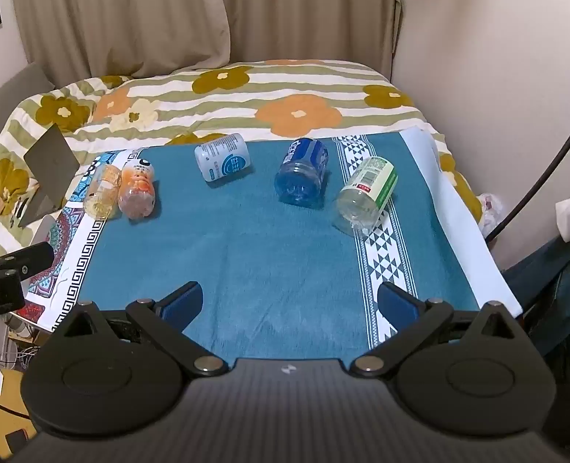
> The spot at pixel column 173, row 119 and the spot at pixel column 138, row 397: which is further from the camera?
The spot at pixel column 173, row 119
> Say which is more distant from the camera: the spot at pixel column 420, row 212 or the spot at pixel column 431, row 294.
The spot at pixel column 420, row 212
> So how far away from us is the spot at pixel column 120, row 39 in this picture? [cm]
106.7 cm
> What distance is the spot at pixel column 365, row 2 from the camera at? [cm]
103.4 cm
